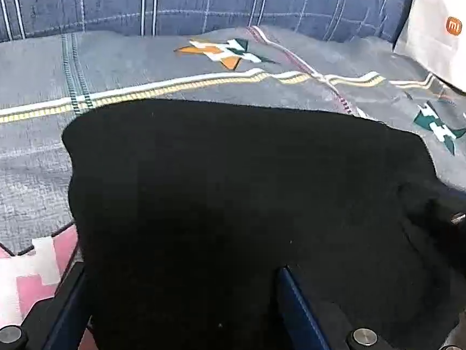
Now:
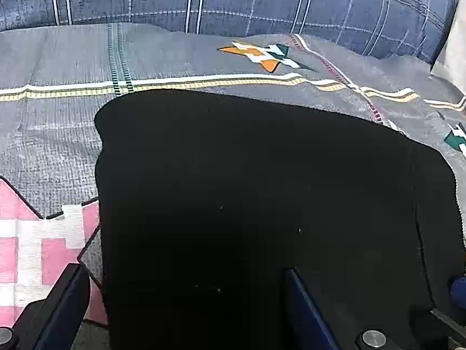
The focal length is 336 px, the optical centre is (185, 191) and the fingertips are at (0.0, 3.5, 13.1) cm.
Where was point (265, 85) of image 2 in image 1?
[228, 85]
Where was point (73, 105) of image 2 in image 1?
[31, 128]
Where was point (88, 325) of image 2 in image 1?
out of view
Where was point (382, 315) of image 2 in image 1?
[372, 314]
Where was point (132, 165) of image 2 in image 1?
[108, 181]
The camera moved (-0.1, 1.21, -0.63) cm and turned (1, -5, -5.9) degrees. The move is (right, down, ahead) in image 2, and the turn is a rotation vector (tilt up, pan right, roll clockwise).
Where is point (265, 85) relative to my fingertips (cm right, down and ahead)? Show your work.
Match in image 1: (228, 85)
Lens distortion: too large to triangulate
Estimated depth ≈ 27.9 cm
Right of the camera ≈ 7.1 cm
Down from the camera ≈ -9.2 cm
From the fingertips = (right, down, depth) - fingertips = (7.1, -9.2, 27.9) - (0.0, 3.5, 13.1) = (7.1, -12.7, 14.8) cm
Between the fingers? no
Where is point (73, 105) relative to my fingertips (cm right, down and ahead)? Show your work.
Match in image 1: (31, 128)
Lens distortion: too large to triangulate
Estimated depth ≈ 22.0 cm
Right of the camera ≈ -7.9 cm
Down from the camera ≈ -5.9 cm
From the fingertips = (right, down, depth) - fingertips = (-7.9, -5.9, 22.0) - (0.0, 3.5, 13.1) = (-7.9, -9.4, 8.9) cm
Between the fingers? no
